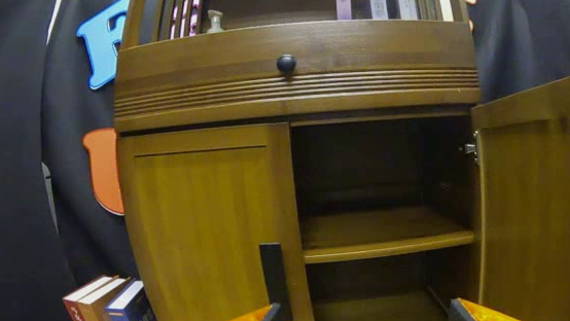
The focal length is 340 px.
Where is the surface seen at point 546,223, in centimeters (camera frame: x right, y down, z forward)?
(25.8, 7.5, 24.8)

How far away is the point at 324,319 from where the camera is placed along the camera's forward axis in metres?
0.677

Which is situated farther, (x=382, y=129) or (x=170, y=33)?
(x=382, y=129)

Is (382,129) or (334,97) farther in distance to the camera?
(382,129)

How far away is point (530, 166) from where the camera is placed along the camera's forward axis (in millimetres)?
278

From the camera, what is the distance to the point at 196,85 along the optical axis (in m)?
0.437

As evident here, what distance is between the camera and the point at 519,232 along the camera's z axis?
0.990 ft

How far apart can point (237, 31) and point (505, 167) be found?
41.3cm

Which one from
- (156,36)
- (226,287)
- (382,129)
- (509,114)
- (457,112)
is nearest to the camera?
(509,114)

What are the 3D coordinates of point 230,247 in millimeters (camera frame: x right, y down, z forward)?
(-81, 137, 450)

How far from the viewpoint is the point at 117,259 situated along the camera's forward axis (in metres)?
0.926

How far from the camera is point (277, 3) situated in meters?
0.768

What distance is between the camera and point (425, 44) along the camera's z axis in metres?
0.401

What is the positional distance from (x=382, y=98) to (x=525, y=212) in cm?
24.2

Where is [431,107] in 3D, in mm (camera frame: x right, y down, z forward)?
(195, -83, 406)

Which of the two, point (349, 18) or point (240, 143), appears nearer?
point (240, 143)

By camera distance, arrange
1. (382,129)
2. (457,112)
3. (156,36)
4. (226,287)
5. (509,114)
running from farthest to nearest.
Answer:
(382,129), (156,36), (226,287), (457,112), (509,114)

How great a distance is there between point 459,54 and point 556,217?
0.953 feet

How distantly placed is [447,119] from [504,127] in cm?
18.8

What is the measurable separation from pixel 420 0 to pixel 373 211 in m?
0.530

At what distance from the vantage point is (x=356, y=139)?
28.66 inches

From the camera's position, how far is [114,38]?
0.896 metres

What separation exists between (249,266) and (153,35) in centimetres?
48.8
